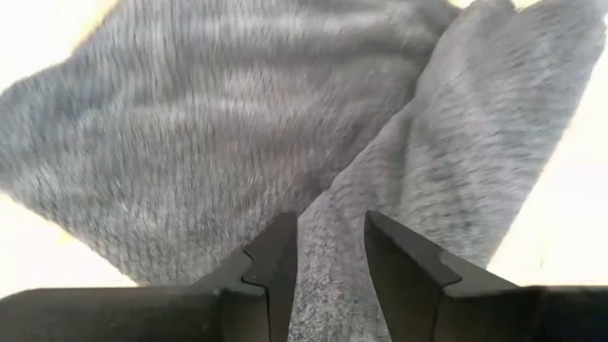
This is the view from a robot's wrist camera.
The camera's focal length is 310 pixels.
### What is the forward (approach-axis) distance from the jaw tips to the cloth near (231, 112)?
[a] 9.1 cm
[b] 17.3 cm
[b] 17.3 cm

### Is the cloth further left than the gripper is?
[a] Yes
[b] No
[a] Yes

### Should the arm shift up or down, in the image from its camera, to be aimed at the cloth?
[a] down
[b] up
[b] up

